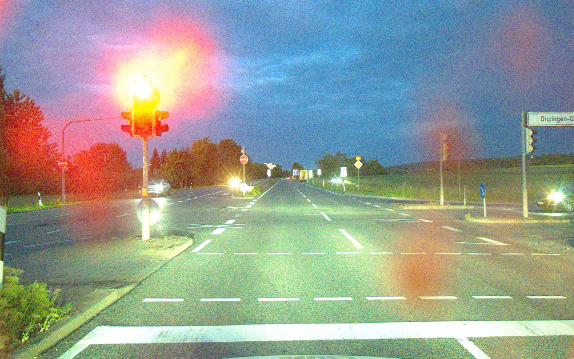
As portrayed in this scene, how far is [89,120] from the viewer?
3490 centimetres

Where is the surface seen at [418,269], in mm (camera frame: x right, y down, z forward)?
(2141, 1489, 8110)

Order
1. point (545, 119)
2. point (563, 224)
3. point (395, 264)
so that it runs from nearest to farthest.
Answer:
point (395, 264) < point (563, 224) < point (545, 119)

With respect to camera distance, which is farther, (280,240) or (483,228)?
(483,228)

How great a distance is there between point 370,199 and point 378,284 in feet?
88.8

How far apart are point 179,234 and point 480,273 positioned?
8052mm

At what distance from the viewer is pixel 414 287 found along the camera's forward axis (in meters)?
6.76

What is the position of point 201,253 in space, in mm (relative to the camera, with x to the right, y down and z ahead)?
(-1807, 1482, 9713)

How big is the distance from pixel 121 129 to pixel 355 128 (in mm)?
36661

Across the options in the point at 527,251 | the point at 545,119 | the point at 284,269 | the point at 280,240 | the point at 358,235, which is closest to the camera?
the point at 284,269

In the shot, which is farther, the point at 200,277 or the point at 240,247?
the point at 240,247

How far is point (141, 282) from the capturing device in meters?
7.01

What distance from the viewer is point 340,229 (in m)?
14.4

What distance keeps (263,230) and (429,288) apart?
25.8 ft

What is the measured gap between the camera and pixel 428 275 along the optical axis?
7584 millimetres

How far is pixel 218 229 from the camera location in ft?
46.8

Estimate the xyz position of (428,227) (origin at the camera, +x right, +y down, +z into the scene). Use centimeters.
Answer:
(440, 155, 1556)

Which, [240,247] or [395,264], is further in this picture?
[240,247]

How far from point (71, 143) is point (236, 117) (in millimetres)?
12095

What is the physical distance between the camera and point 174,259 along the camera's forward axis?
29.7 ft

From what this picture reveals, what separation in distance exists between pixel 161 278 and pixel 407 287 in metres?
3.64

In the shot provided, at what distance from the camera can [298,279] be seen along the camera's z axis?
723 centimetres

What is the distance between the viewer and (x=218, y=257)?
30.6ft
